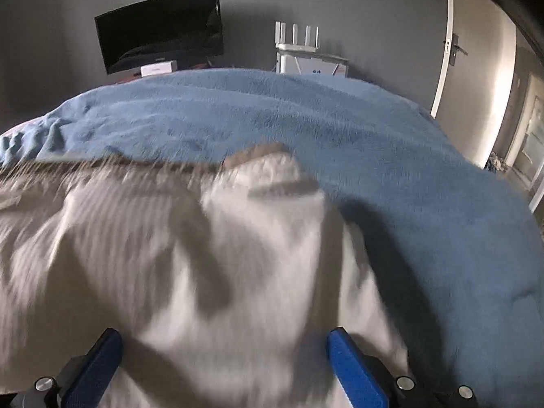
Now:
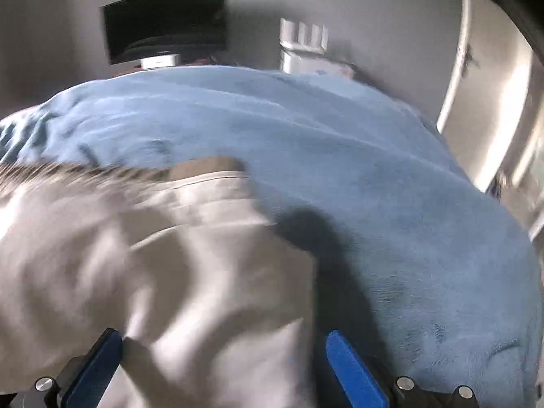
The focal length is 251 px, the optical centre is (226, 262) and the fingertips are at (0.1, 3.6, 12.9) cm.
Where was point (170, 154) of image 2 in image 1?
[206, 150]
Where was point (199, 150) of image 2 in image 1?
[234, 146]
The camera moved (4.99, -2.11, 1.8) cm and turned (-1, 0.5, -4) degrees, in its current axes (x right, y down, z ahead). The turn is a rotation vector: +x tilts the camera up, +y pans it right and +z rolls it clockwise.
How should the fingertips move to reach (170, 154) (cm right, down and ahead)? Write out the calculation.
Same point in image 1: (206, 150)
Lens distortion: too large to triangulate
Depth ≈ 28.0 cm
Right of the camera ≈ -6.8 cm
Down from the camera ≈ -13.2 cm
Offset = (right, down, depth) − fingertips = (-6.8, -13.2, 28.0) − (0.1, 3.6, 12.9) = (-6.9, -16.8, 15.1) cm
Between the fingers? no
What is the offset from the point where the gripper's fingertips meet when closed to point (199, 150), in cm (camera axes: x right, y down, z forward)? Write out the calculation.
Same point in image 1: (234, 146)
Lens distortion: too large to triangulate
Depth ≈ 27.2 cm
Right of the camera ≈ -3.1 cm
Down from the camera ≈ -13.1 cm
Offset = (right, down, depth) − fingertips = (-3.1, -13.1, 27.2) − (0.1, 3.6, 12.9) = (-3.2, -16.7, 14.3) cm
Between the fingers? no
